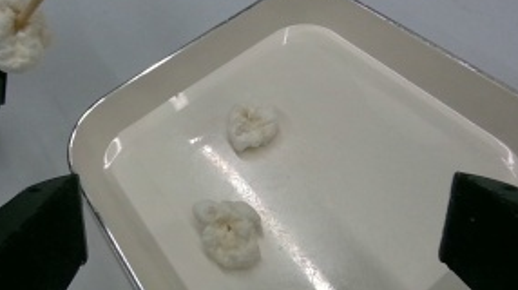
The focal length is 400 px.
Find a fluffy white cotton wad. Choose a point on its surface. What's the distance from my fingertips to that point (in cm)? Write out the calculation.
Where the fingertips would meet: at (256, 183), depth ~ 11.2 cm
Fluffy white cotton wad: at (250, 127), depth ~ 16.3 cm
Forward = object depth - fingertip depth = 16.3 - 11.2 = 5.1 cm
Right of the fingertips ~ 0.2 cm
Down from the fingertips ~ -2.0 cm
Straight-line distance = sqrt(forward**2 + right**2 + down**2) = sqrt(5.1**2 + 0.2**2 + (-2.0)**2) = 5.5 cm
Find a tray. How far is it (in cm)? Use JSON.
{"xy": [397, 118], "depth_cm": 16.6}
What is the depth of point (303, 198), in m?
0.15
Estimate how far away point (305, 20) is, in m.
0.20
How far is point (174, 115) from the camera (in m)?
0.19
